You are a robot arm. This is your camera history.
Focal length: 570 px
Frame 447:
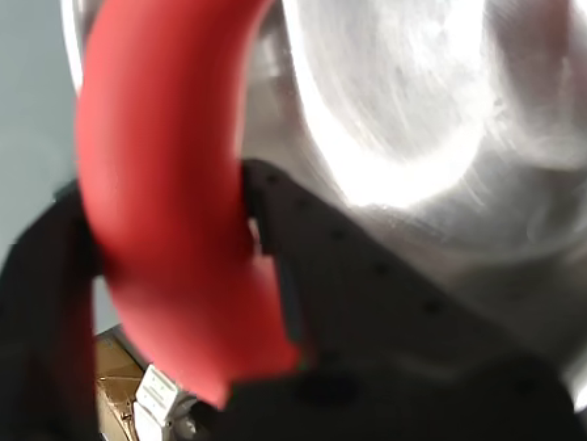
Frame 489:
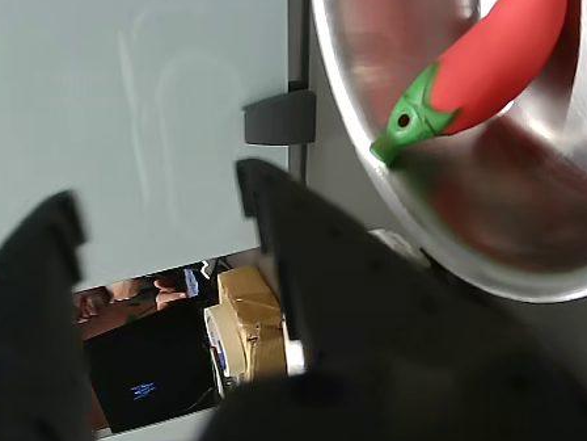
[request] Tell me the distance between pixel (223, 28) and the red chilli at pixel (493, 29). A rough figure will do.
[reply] About 29cm apart.
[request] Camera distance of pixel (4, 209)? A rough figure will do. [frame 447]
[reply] Its depth is about 42cm.
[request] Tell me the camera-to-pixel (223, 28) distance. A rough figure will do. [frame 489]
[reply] It's 47cm away.
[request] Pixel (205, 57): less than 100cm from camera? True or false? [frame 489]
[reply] True.
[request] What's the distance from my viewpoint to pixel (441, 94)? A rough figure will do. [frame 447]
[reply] 20cm.
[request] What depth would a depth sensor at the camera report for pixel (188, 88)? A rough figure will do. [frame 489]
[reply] Maybe 49cm.
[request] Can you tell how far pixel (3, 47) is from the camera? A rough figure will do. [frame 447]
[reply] Its depth is about 36cm.
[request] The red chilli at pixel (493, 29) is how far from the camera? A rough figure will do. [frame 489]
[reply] 23cm from the camera.
